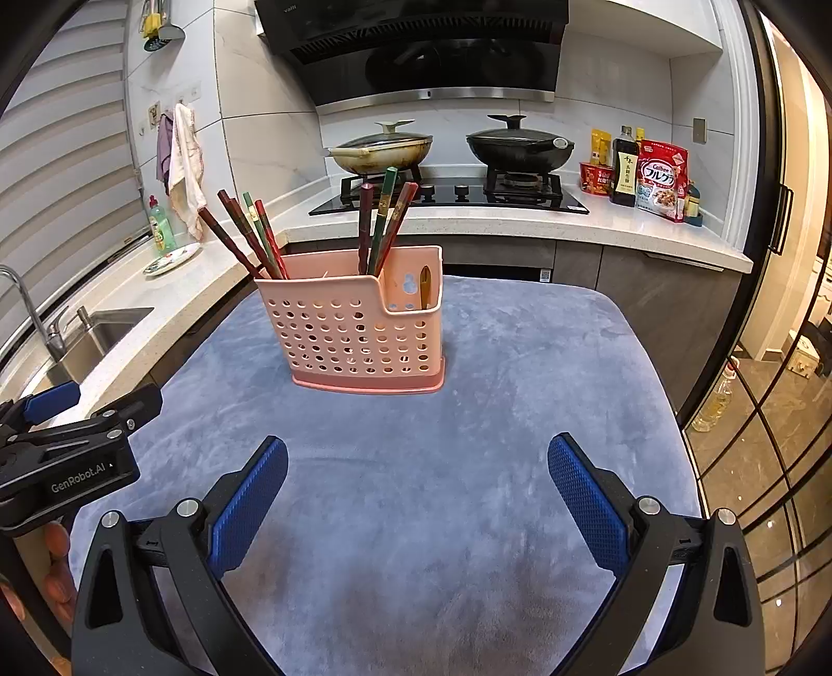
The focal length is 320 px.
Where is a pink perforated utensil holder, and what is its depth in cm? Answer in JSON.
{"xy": [351, 332], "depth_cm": 31.1}
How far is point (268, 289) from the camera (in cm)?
29.5
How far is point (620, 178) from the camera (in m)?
0.75
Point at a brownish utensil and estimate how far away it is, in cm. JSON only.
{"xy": [203, 212], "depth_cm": 22.0}
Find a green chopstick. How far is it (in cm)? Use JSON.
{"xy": [391, 172], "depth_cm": 19.8}
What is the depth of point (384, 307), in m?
0.29
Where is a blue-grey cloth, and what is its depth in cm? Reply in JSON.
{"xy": [420, 541], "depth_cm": 22.9}
